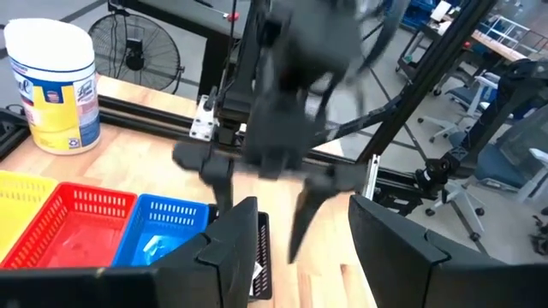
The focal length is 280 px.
Depth check: which is nearer the camera, the red bin located at (74, 223) or pixel (153, 95)?
The red bin located at (74, 223).
Let me know whether the blue bin located at (163, 227) is farther from the camera than 40 cm. Return a boolean.
True
Guess how far pixel (100, 14) is from the lens. Give it in centimetres. A rough figure will do.
279 cm.
If I drew a straight line from the blue bin located at (163, 227) to pixel (122, 72), how long would it be (centimetres)? A rough figure will do.
170 cm.
Which has the lower depth value, pixel (244, 90) or pixel (86, 15)?
Pixel (244, 90).
Which sits further from the lens, pixel (354, 233) or pixel (148, 85)?
Pixel (148, 85).
Tell me the distance from the viewpoint to pixel (122, 72). Give it in centimetres. A rough figure will do.
182 cm.
